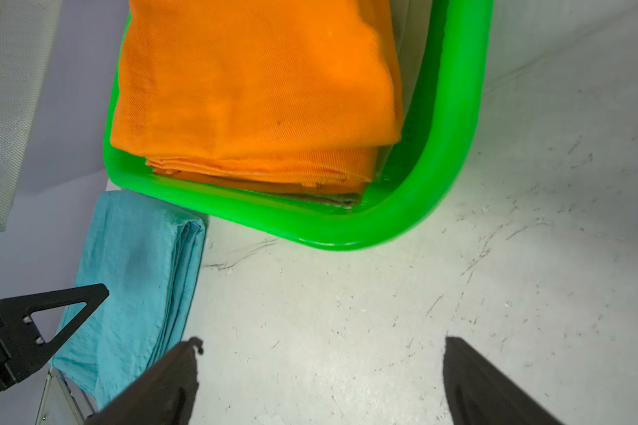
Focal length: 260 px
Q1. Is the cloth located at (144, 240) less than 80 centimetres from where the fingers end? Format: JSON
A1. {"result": true}

